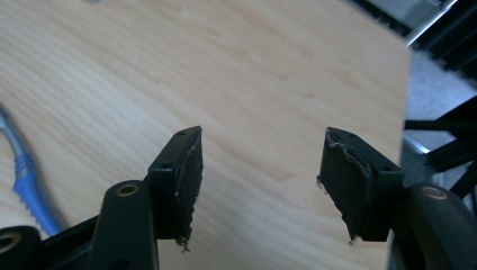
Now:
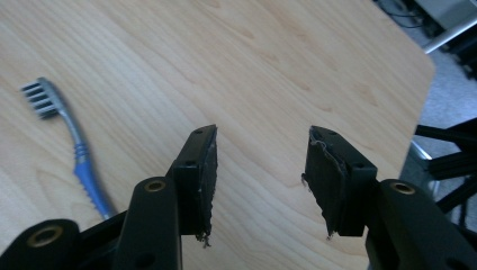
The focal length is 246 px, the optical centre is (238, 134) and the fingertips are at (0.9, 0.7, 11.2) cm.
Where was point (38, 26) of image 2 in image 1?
out of view
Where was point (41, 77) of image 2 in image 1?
out of view
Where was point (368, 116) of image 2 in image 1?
[353, 99]
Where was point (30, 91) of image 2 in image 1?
out of view
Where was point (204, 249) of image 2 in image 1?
[182, 254]
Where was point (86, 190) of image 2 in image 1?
[29, 209]
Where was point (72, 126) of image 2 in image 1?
[12, 137]
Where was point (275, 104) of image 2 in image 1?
[251, 95]
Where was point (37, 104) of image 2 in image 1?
out of view
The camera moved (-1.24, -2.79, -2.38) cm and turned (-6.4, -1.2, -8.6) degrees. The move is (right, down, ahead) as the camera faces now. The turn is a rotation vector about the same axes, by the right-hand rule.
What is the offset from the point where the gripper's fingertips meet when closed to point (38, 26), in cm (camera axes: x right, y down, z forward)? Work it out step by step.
Same point in image 1: out of view, so can't triangulate
Estimated depth ≈ 18.9 cm
Right of the camera ≈ -15.5 cm
Down from the camera ≈ -8.4 cm
From the fingertips = (right, down, depth) - fingertips = (-15.5, -8.4, 18.9) - (0.9, 0.7, 11.2) = (-16.4, -9.1, 7.7) cm
Between the fingers? no
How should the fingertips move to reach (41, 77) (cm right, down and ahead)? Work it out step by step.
Same point in image 1: out of view, so can't triangulate
Estimated depth ≈ 16.8 cm
Right of the camera ≈ -13.6 cm
Down from the camera ≈ -4.0 cm
From the fingertips = (right, down, depth) - fingertips = (-13.6, -4.0, 16.8) - (0.9, 0.7, 11.2) = (-14.5, -4.7, 5.6) cm
Between the fingers? no
